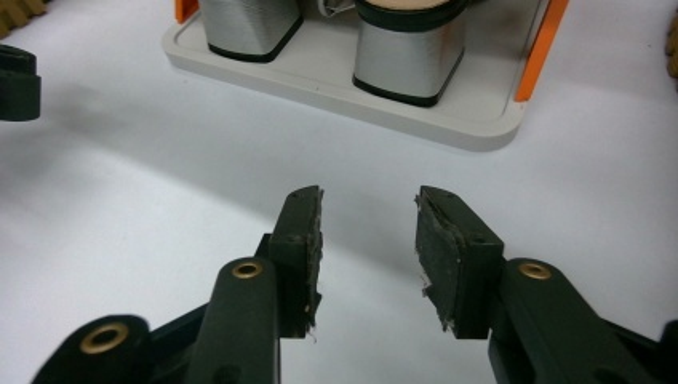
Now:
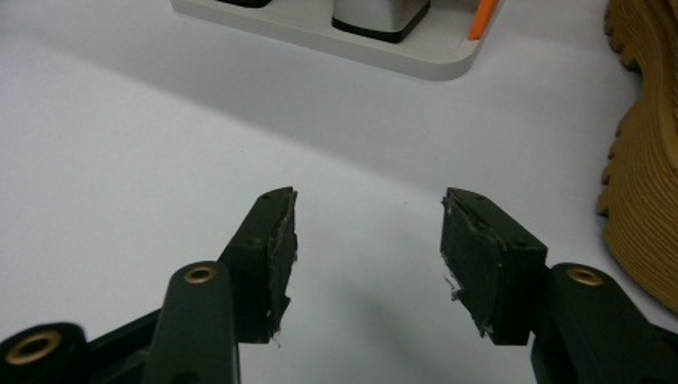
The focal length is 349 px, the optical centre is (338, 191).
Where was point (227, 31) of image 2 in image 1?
[235, 91]
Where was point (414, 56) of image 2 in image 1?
[453, 127]
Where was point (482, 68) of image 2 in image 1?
[530, 131]
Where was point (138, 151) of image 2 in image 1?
[151, 261]
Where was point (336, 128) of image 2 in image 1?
[371, 224]
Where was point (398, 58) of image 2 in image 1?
[435, 128]
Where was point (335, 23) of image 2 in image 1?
[356, 83]
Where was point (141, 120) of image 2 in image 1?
[150, 219]
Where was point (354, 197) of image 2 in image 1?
[402, 322]
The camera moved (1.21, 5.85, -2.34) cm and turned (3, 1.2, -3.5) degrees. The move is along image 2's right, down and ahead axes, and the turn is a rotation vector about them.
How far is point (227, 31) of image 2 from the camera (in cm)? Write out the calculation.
Same point in image 1: (235, 91)
Lens distortion: small
With the camera's turn undone = (235, 91) rotated by (-3, -1.2, 3.5) degrees = (234, 104)
Disparity in y = 104 − 31 = 73 px
Pixels from centre = 104 − 191 = -87 px
Depth = (focal length × move down − pixels from centre × move ahead) / disparity = (349 × 5.85 − (-87) × (-2.34)) / 73 = (2041.65 − 203.58) / 73 = 1838.07 / 73 = 25.2 cm
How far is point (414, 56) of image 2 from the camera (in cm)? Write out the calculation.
Same point in image 1: (453, 127)
Lens distortion: small
With the camera's turn undone = (453, 127) rotated by (-3, -1.2, 3.5) degrees = (447, 153)
Disparity in y = 153 − 56 = 97 px
Pixels from centre = 153 − 191 = -38 px
Depth = (focal length × move down − pixels from centre × move ahead) / disparity = (349 × 5.85 − (-38) × (-2.34)) / 97 = (2041.65 − 88.92) / 97 = 1952.73 / 97 = 20.1 cm
